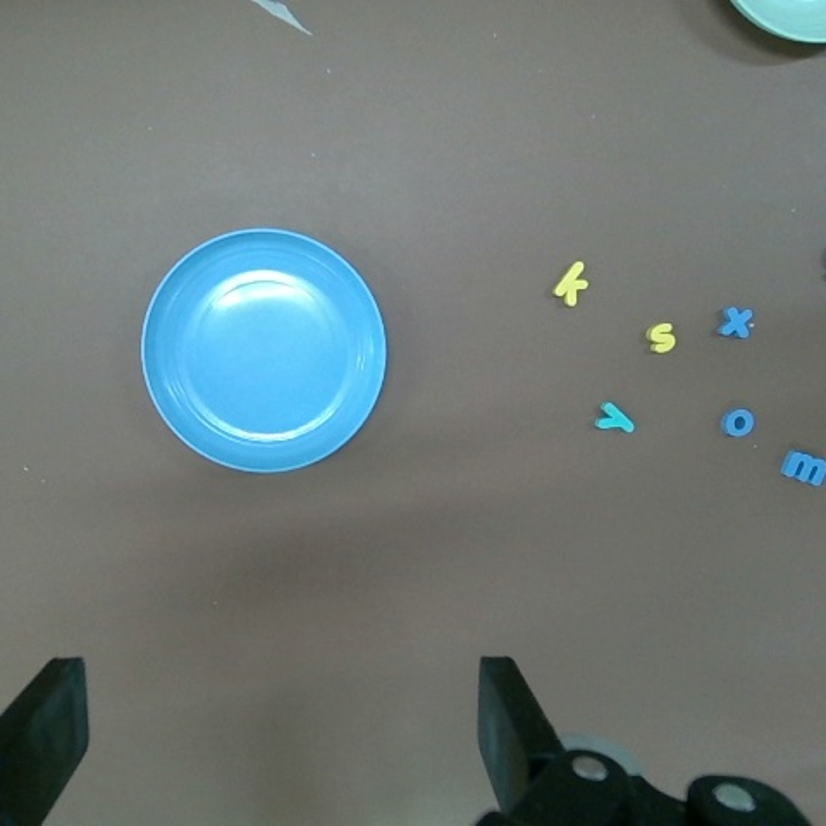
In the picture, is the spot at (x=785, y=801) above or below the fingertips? In the picture, the spot at (x=785, y=801) is below the fingertips.
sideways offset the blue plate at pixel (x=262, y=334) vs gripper From here, 4.4 cm left.
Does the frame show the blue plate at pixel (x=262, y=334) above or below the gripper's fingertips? The blue plate at pixel (x=262, y=334) appears above the gripper's fingertips in the frame.
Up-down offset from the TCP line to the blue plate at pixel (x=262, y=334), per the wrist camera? About 9.9 cm up.
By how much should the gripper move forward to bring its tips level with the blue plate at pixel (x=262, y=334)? 40.3 cm.
